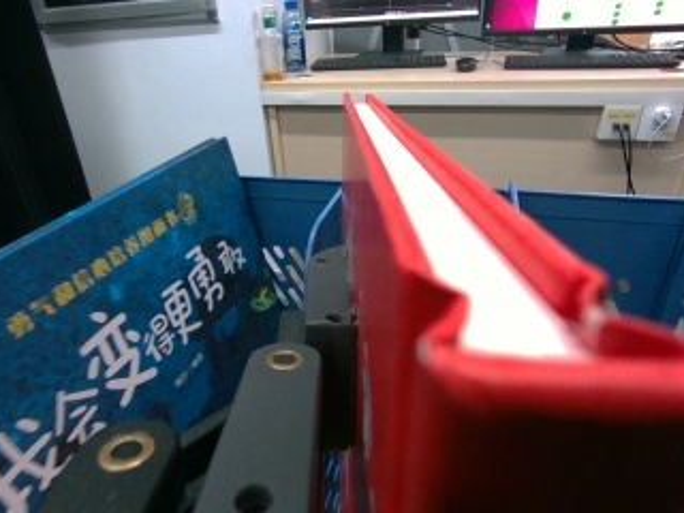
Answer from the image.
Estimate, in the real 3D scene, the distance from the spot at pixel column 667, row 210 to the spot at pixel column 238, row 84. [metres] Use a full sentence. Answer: The 3D distance between the spot at pixel column 667, row 210 and the spot at pixel column 238, row 84 comes to 1.34 meters.
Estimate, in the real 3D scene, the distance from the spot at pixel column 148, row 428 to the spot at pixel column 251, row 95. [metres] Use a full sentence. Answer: The 3D distance between the spot at pixel column 148, row 428 and the spot at pixel column 251, row 95 comes to 1.43 meters.
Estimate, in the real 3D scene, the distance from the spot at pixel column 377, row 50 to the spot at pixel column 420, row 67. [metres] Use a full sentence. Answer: The 3D distance between the spot at pixel column 377, row 50 and the spot at pixel column 420, row 67 comes to 0.38 meters.
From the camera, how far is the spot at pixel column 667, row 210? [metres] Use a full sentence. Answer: The range from the camera to the spot at pixel column 667, row 210 is 0.22 meters.
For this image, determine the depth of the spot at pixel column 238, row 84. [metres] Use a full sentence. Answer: From where the picture was taken, the spot at pixel column 238, row 84 is about 1.37 meters away.
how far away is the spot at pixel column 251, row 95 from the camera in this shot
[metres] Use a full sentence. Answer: In this image, the depth of the spot at pixel column 251, row 95 is roughly 1.38 meters.
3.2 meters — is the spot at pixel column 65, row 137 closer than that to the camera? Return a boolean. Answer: True
